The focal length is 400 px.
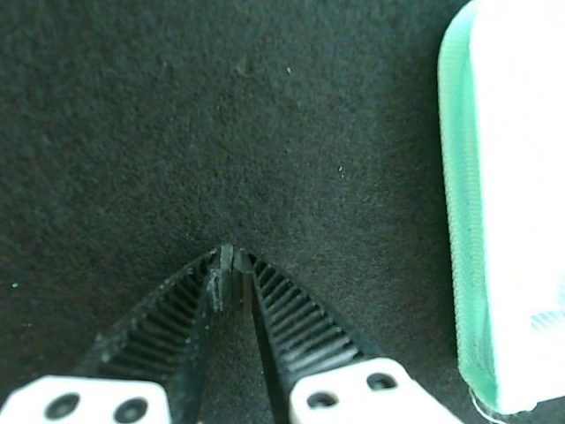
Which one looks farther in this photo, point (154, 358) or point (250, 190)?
point (250, 190)

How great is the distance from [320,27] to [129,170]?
88mm

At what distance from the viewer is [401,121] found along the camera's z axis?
0.509ft

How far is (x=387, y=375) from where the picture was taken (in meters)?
0.081

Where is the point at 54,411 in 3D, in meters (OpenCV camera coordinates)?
(-0.042, 0.036, 0.073)

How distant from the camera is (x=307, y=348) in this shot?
91 millimetres

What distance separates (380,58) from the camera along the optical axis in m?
0.150

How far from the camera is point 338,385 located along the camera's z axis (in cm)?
7.8

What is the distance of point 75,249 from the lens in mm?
154

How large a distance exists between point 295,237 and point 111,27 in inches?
4.02

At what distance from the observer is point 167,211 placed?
0.153 meters

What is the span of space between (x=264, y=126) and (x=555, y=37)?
117mm

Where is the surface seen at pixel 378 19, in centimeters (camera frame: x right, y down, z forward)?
(3.5, -7.0, 14.7)

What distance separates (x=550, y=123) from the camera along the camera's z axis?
159 mm

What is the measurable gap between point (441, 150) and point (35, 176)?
0.156 meters

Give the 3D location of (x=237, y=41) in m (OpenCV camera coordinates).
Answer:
(-0.016, -0.061, 0.144)

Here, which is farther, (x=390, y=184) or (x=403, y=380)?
(x=390, y=184)

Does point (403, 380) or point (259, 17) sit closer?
point (403, 380)

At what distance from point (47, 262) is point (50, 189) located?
2.8 centimetres

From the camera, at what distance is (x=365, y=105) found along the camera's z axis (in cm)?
15.2

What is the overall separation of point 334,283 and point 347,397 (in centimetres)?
9.3
